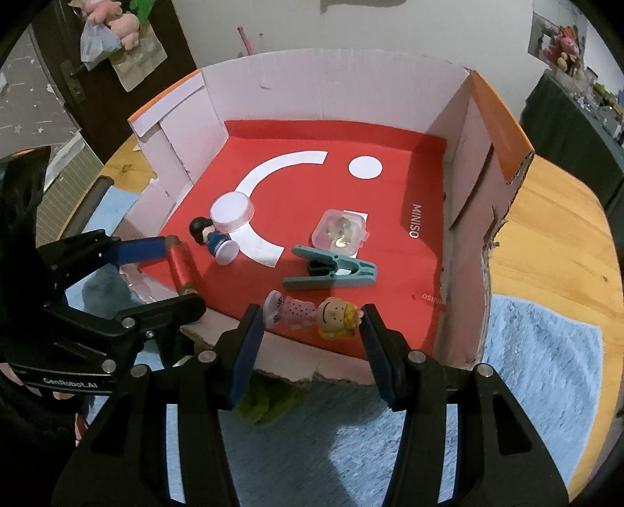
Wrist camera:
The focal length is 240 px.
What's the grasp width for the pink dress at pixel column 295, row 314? 0.7 inches
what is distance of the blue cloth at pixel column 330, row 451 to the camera 4.4 inches
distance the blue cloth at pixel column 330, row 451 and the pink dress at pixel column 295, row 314 3.8 inches
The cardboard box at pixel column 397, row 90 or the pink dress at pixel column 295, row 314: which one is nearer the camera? The pink dress
